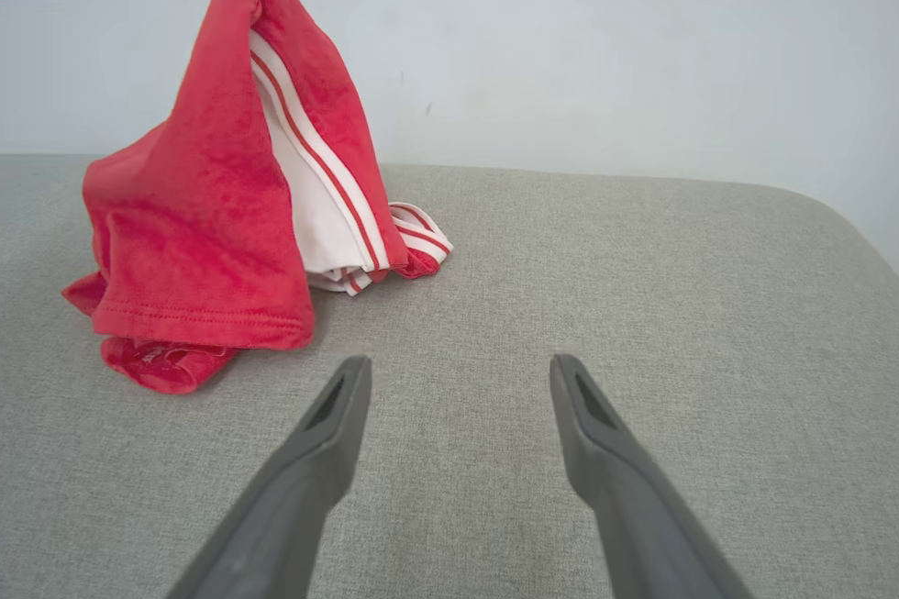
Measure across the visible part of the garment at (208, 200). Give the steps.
Real span ≈ 16.6 cm
Endpoints: (97, 266), (363, 110)
Apparent span = sqrt((363 - 97)^2 + (266 - 110)^2) = 308 px
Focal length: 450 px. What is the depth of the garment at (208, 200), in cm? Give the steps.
Depth = focal length * real span / apparent span = 450 * 16.6 / 308 = 24.3 cm
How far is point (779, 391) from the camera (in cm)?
25.1
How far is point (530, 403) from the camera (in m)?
0.237
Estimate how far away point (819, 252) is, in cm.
35.8
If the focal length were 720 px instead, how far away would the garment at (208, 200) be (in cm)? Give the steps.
Depth = focal length * real span / apparent span = 720 * 16.6 / 308 = 38.8 cm
